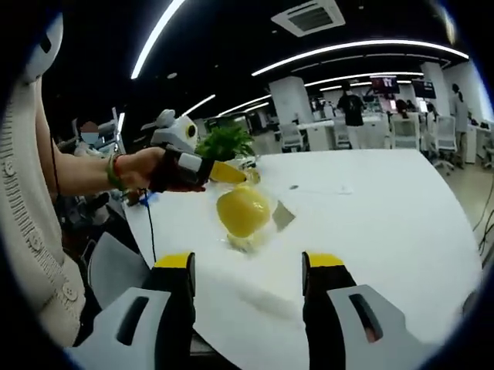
Which of the yellow silicone block located at (243, 210) or the potted plant would a ball rolled straight from the camera at constant speed hit first, if aimed at each in turn?
the yellow silicone block
Of the yellow silicone block located at (243, 210) and the potted plant, is the potted plant the one that isn't nearer the camera?
yes
